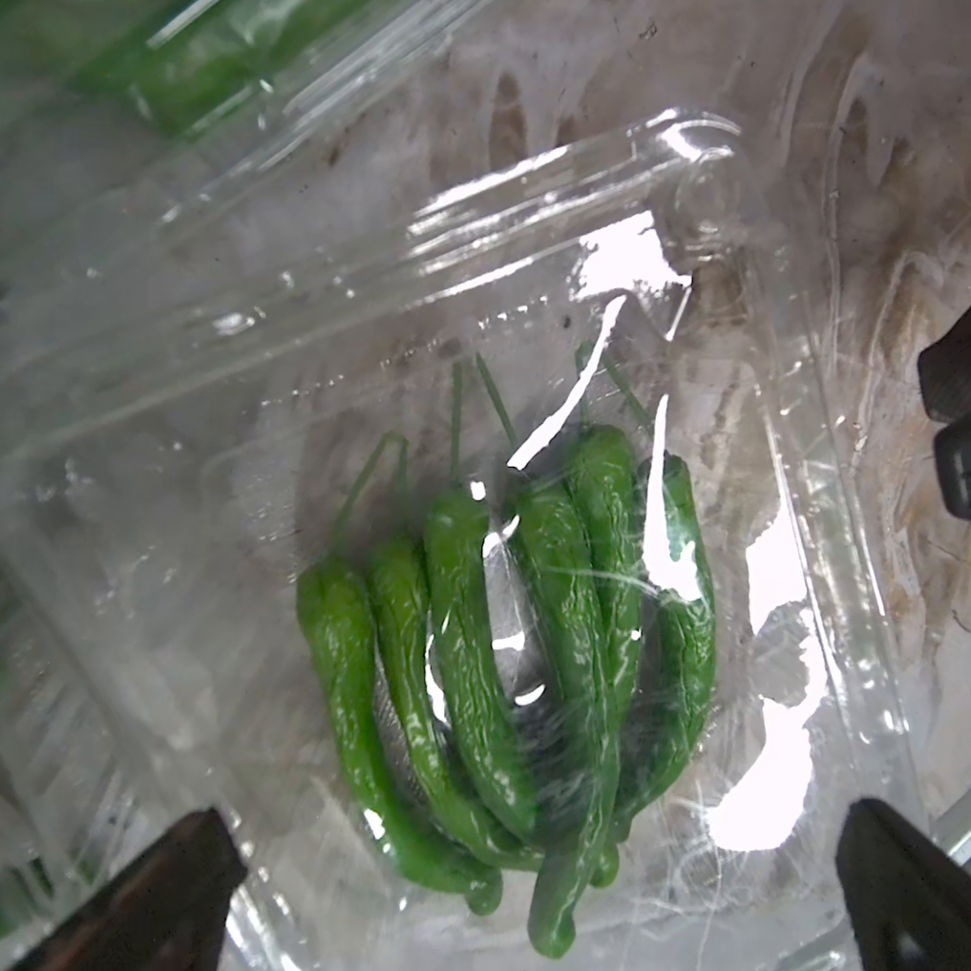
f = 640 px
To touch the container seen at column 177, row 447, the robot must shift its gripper 8.2 centimeters to the left, 2.6 centimeters up and 7.0 centimeters forward.
